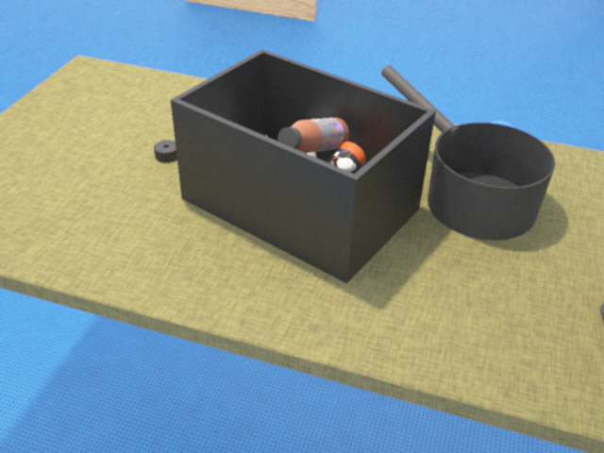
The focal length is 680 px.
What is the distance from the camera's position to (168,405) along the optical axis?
166.8cm

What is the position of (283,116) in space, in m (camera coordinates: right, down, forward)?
(-0.029, -0.176, 1.086)

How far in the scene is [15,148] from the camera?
1.126 m

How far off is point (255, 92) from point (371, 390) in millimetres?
507

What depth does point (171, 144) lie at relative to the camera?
3.638 feet

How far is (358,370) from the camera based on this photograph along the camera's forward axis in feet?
2.596

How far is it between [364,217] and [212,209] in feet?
0.825

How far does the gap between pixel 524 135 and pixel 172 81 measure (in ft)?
2.195

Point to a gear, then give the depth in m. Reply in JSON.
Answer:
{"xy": [165, 151], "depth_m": 1.094}

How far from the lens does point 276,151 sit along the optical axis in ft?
2.782

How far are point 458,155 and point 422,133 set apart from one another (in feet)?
0.597

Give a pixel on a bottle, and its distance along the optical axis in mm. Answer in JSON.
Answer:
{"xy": [315, 135], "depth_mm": 922}

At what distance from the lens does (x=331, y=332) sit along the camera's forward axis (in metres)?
0.835

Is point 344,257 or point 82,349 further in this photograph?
point 82,349

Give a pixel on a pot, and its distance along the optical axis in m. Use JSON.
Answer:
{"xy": [484, 164], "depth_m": 1.084}

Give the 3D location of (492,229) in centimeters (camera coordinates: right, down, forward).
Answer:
(26.9, 0.5, 96.1)

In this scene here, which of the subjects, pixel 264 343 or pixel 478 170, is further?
pixel 478 170

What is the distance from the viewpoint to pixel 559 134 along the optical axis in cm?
267.0

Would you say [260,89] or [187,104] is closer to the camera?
[187,104]

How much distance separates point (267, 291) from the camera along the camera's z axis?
2.909ft
